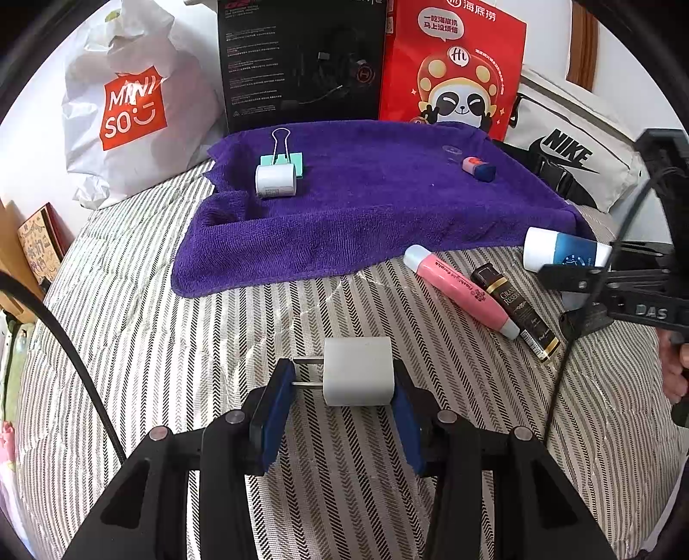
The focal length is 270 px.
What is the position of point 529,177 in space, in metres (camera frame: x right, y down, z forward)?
(0.222, -0.143, 0.226)

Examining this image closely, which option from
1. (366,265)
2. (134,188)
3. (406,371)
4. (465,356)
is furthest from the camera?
(134,188)

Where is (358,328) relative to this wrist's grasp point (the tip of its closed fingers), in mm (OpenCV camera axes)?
(10, -19, 12)

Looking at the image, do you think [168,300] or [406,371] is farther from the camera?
[168,300]

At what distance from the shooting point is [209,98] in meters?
0.230

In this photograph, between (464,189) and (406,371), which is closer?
(406,371)

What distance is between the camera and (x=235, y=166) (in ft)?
0.677

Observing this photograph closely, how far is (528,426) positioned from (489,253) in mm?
132

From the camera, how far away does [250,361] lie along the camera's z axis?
0.421ft

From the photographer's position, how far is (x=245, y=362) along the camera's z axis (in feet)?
0.419

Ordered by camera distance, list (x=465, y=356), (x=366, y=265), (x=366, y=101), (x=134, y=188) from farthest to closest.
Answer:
(x=366, y=101) > (x=134, y=188) > (x=366, y=265) > (x=465, y=356)

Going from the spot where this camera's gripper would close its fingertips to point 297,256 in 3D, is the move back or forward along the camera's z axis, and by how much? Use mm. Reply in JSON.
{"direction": "forward", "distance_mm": 20}

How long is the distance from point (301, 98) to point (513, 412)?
0.385m

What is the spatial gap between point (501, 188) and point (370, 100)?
0.683 feet

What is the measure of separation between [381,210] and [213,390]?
135 mm

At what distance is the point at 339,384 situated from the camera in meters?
0.097

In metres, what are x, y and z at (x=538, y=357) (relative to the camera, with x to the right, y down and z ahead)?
(0.125, 0.037, 0.129)

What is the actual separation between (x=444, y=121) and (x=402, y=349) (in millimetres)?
349

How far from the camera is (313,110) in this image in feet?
0.934

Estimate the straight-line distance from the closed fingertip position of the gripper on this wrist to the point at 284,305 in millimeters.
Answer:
49

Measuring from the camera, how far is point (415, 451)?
0.065 meters

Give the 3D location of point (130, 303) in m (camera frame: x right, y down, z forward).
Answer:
(-0.154, 0.003, 0.149)

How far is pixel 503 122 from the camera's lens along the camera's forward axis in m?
0.308

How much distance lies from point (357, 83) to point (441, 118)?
129mm

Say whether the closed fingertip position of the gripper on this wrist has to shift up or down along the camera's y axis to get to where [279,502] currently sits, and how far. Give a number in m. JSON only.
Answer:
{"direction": "down", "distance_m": 0.052}

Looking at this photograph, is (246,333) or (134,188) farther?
(134,188)

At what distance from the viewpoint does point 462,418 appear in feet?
0.229
